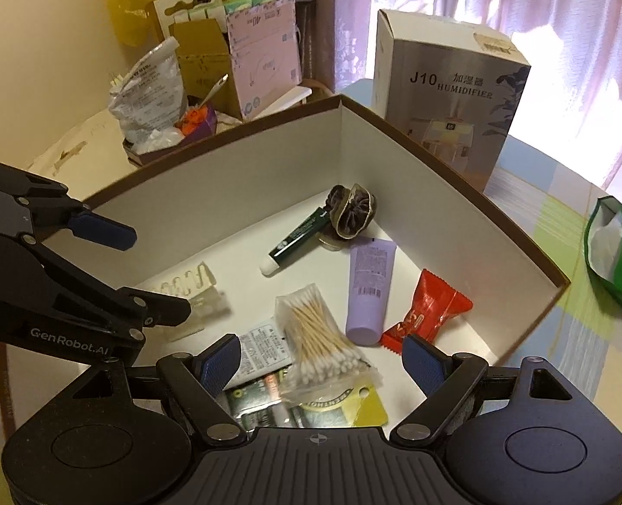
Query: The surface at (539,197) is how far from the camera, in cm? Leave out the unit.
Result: 35.1
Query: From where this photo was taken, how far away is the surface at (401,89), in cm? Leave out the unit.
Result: 25.4
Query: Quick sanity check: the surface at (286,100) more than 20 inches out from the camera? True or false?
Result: True.
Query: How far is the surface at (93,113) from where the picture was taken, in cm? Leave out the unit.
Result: 115.5
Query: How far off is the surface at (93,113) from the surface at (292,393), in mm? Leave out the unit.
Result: 1557
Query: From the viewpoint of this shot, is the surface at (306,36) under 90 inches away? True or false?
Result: True.
